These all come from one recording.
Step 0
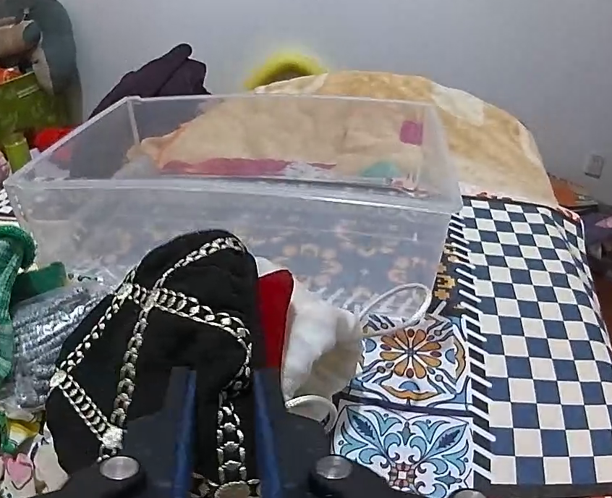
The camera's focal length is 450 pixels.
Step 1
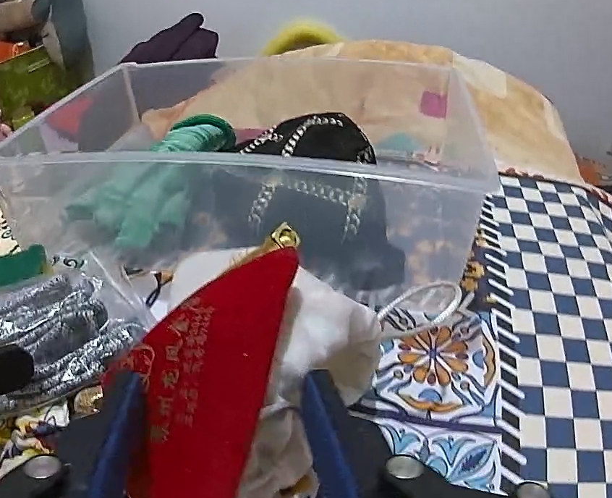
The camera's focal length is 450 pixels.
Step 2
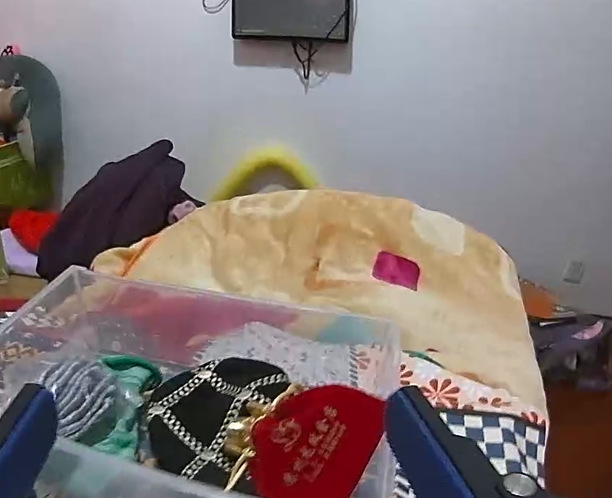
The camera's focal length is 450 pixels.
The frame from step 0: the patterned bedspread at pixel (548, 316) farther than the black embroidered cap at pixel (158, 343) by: 11 centimeters.
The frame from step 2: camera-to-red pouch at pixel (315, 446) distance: 21 centimeters.
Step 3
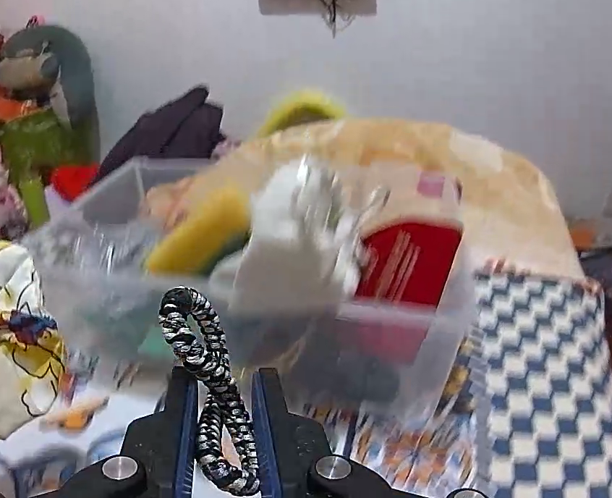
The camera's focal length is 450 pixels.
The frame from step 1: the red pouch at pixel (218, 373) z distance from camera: 10 centimeters.
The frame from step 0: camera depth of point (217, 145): 36 centimeters.
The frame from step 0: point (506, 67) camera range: 144 centimeters.
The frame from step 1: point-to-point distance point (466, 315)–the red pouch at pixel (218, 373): 14 centimeters.
